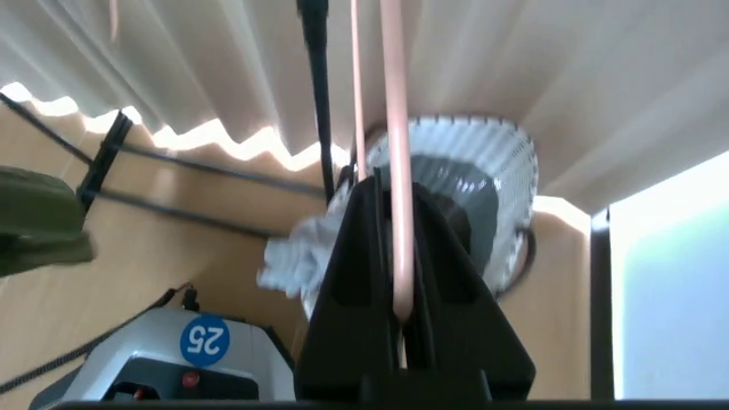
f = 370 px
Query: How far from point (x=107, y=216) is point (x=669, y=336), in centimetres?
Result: ~147 cm
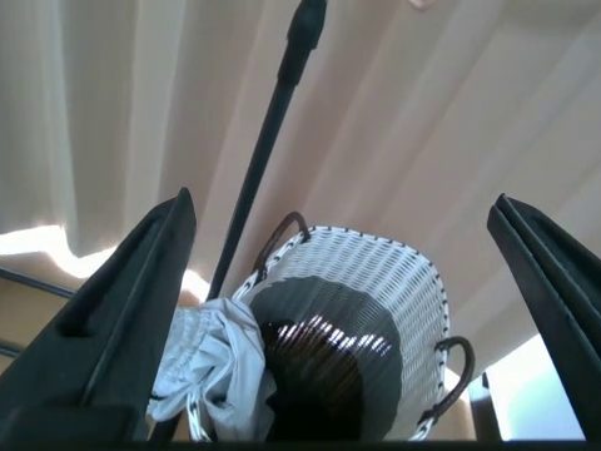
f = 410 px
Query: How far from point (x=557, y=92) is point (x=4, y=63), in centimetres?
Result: ~92 cm
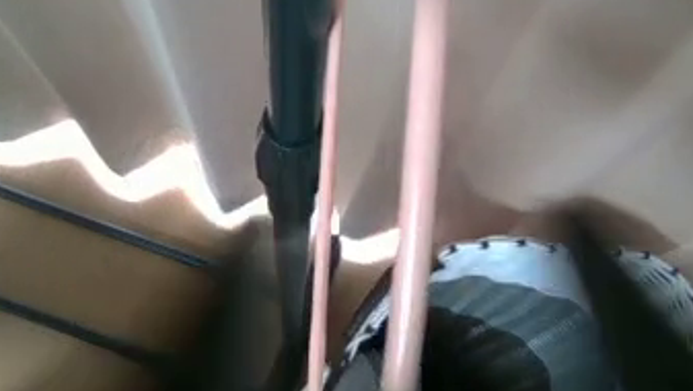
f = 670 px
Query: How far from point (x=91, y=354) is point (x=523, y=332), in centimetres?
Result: ~62 cm
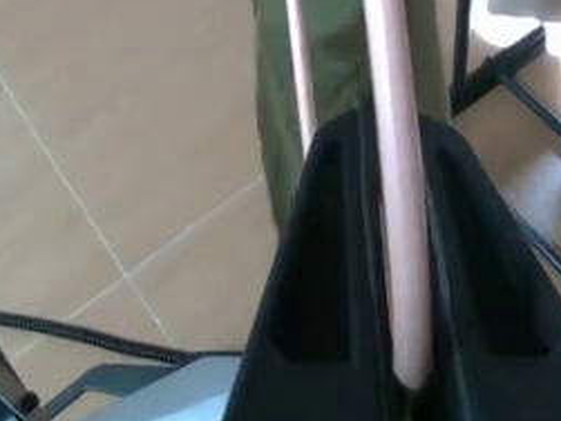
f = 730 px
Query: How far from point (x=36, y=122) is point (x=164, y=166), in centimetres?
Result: ~29 cm
